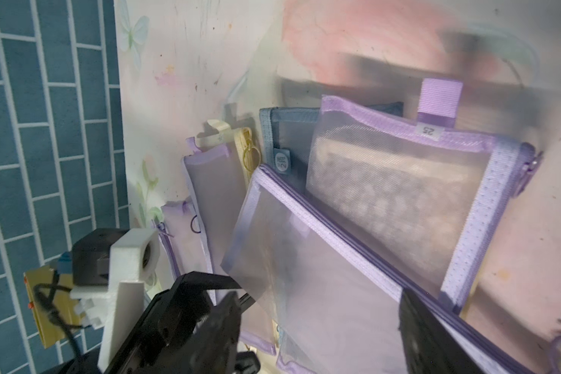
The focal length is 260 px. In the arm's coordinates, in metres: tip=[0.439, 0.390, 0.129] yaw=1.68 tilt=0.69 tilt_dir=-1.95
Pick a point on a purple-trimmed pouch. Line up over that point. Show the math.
Purple-trimmed pouch: at (417, 185)
Going straight down, the gripper lands at: (395, 217)
Error right in the image ≈ 0.011 m
Error up in the image ≈ 0.022 m
Image right, in the arm's axes = (cos(yaw), sin(yaw)) = (cos(1.68), sin(1.68)) = (-0.109, 0.994)
Image up, in the arm's axes = (-sin(yaw), cos(yaw)) = (-0.994, -0.109)
Move = error right * image right + error up * image up = 0.011 * (-0.109, 0.994) + 0.022 * (-0.994, -0.109) = (-0.023, 0.009) m
Goal = tip + move = (0.439, 0.390) + (-0.023, 0.009) = (0.416, 0.399) m
Length of the move = sqrt((-0.023)^2 + 0.009^2) = 0.025 m
Lined up to begin with (within 0.02 m)? 0.025 >= 0.02, so no
